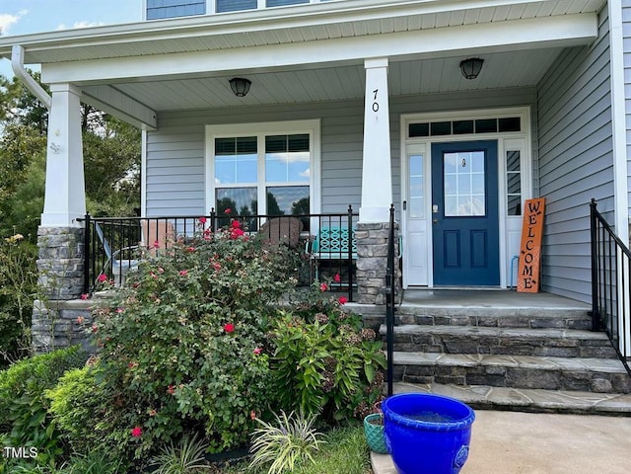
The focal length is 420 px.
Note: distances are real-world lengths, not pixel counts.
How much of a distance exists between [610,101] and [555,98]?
4.16 feet

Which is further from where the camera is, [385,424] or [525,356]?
[525,356]

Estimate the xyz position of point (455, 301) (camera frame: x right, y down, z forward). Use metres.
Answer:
(1.34, 0.62, 3.99)

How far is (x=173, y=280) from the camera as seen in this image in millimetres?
2949

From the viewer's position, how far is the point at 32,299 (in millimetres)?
5516

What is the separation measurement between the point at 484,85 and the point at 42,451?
5741 mm

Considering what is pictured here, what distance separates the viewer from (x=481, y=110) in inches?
204

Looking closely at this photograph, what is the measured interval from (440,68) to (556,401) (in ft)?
11.3

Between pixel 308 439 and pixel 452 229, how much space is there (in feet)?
11.4

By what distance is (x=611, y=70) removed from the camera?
3264 millimetres

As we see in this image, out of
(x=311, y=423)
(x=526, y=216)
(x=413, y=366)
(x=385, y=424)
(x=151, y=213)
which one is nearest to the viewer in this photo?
(x=385, y=424)

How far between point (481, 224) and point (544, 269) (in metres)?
0.86

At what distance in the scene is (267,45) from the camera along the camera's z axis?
13.4 feet

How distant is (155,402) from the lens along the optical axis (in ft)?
9.27

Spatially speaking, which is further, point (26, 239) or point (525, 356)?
point (26, 239)

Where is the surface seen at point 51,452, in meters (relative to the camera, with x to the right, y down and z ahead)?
(-2.02, 1.65, 3.18)

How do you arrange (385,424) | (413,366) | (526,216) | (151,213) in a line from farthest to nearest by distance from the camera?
(151,213)
(526,216)
(413,366)
(385,424)

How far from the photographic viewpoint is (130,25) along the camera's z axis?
4039 millimetres

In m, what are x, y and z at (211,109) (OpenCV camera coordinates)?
(-1.47, -1.81, 5.89)

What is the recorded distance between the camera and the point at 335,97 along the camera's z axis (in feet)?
18.0

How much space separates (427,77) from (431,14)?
130cm

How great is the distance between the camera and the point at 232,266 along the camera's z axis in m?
3.22

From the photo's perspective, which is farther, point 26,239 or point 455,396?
point 26,239
